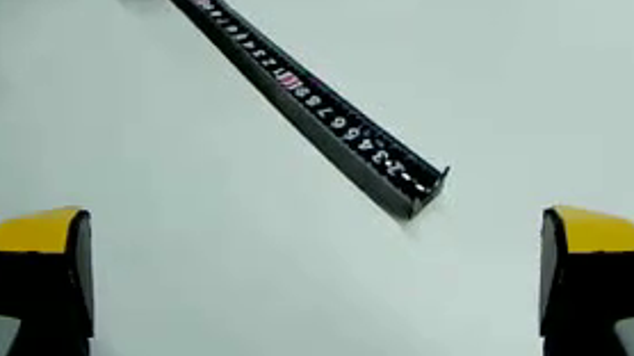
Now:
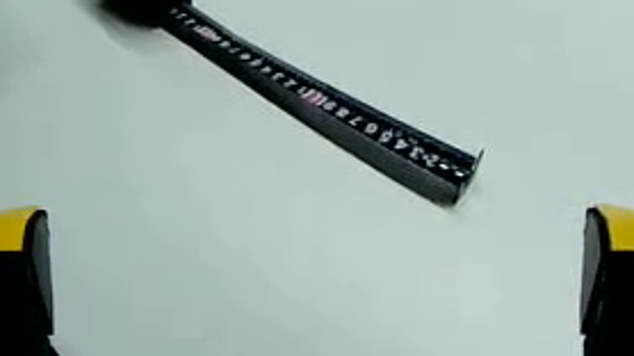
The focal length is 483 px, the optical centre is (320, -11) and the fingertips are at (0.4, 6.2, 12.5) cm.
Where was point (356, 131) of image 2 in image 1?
[323, 124]
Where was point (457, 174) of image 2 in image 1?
[417, 187]
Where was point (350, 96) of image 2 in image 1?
[324, 84]
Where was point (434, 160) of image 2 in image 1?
[396, 168]
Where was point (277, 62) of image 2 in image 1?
[261, 38]
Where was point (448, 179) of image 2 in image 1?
[406, 192]
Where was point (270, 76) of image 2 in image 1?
[252, 52]
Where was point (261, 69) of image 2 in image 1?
[244, 44]
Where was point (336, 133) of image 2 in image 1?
[304, 123]
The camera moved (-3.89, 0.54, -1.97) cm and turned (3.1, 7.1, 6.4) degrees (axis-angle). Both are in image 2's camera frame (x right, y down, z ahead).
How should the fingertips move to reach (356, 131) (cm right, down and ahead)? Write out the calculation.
Match in image 1: (323, 124)
Lens distortion: small
With the camera's turn undone = (323, 124) rotated by (-3.1, -7.1, -6.4) degrees = (279, 156)
Disparity in x = 279 - 356 = -77 px
Pixels from centre = 279 - 320 = -41 px
Depth = (focal length * move right - pixels from centre * move ahead) / disparity = (483 * (-3.89) - (-41) * (-1.97)) / (-77) = (-1878.87 - 80.77) / (-77) = -1959.64 / (-77) = 25.4 cm
Right of the camera: about 2.0 cm
Down from the camera: about 7.7 cm
Offset = (right, down, depth) - fingertips = (2.0, 7.7, 25.4) - (0.4, 6.2, 12.5) = (1.6, 1.5, 12.9) cm
Between the fingers? no
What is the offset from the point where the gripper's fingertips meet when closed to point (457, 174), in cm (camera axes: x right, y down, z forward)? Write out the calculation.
Match in image 1: (417, 187)
Lens distortion: significant, but it mostly cancels in the depth
With the camera's turn undone = (417, 187) rotated by (-3.1, -7.1, -6.4) degrees = (380, 205)
Disparity in x = 380 - 457 = -77 px
Pixels from centre = 380 - 320 = 60 px
Depth = (focal length * move right - pixels from centre * move ahead) / disparity = (483 * (-3.89) - 60 * (-1.97)) / (-77) = (-1878.87 - (-118.2)) / (-77) = -1760.67 / (-77) = 22.9 cm
Right of the camera: about 7.0 cm
Down from the camera: about 9.5 cm
Offset = (right, down, depth) - fingertips = (7.0, 9.5, 22.9) - (0.4, 6.2, 12.5) = (6.6, 3.3, 10.4) cm
Between the fingers? no
